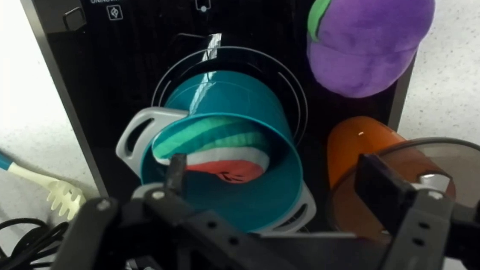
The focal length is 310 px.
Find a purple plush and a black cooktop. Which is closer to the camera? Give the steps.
Purple plush: pixel (376, 19), depth ≈ 17.2 cm
Black cooktop: pixel (121, 21), depth ≈ 24.4 cm
Compare the depths: 17.2 < 24.4
Closer: purple plush
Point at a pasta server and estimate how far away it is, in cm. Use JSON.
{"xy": [66, 197], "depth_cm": 34.8}
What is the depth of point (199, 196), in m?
0.273
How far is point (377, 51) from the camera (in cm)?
17.9
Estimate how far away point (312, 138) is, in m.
0.293
